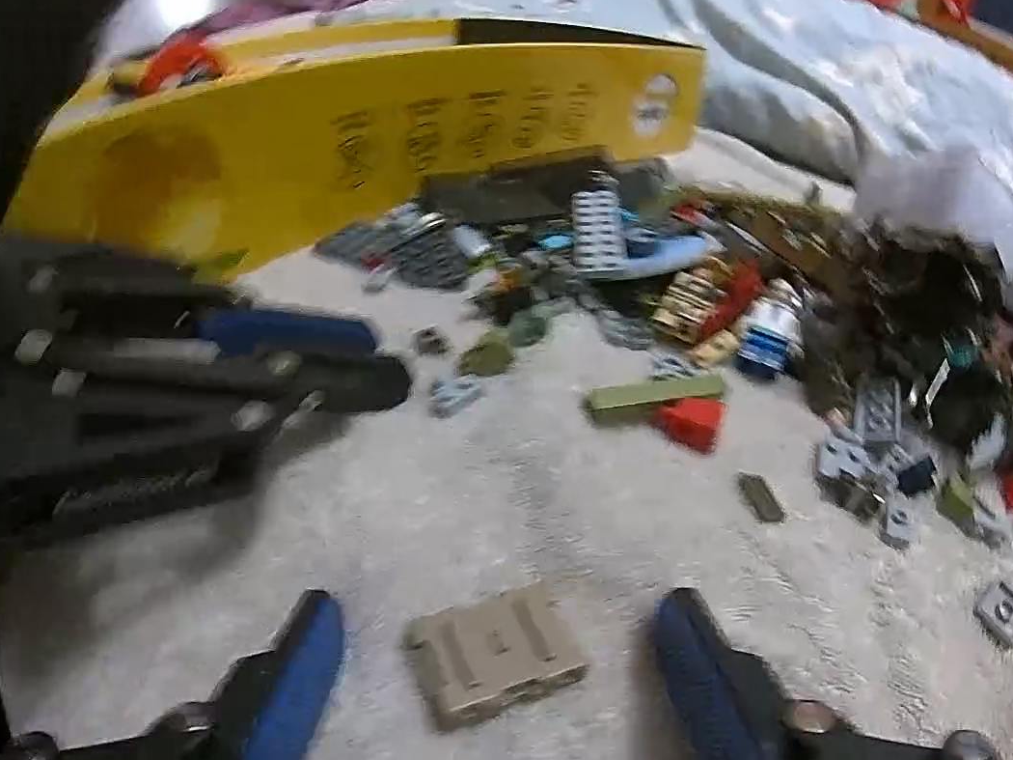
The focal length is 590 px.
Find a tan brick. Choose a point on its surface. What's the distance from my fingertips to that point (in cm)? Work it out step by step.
Where the fingertips would meet: at (502, 605), depth: about 12.9 cm
Tan brick: at (494, 658), depth: about 11.0 cm
Ahead = object depth - fingertip depth = 11.0 - 12.9 = -1.9 cm
Right of the fingertips: about -0.2 cm
Down from the fingertips: about 0.6 cm
Distance = sqrt(ahead^2 + right^2 + down^2) = sqrt((-1.9)^2 + (-0.2)^2 + 0.6^2) = 2.0 cm
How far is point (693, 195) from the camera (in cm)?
23.2
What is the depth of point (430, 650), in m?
0.112
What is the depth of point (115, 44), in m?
0.677
